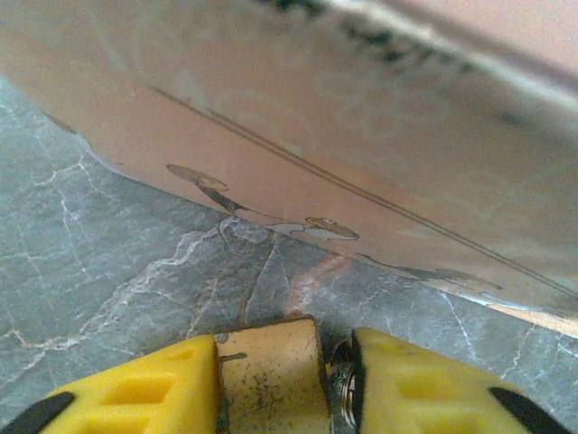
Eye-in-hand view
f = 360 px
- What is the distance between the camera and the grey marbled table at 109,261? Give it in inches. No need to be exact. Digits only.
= 4
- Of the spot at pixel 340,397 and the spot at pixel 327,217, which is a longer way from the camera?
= spot at pixel 340,397
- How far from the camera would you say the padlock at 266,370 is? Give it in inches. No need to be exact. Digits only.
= 3
